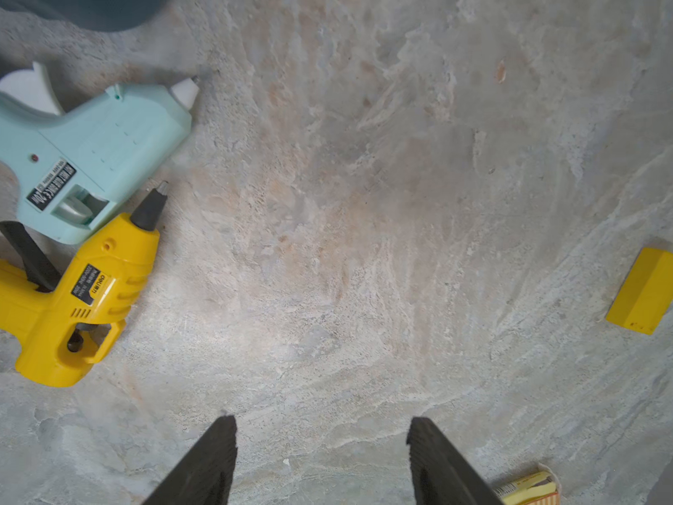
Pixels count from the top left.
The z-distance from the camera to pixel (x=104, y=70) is 155 mm.
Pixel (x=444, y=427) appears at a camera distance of 242 mm.
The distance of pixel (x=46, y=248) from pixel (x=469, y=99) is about 282 mm.
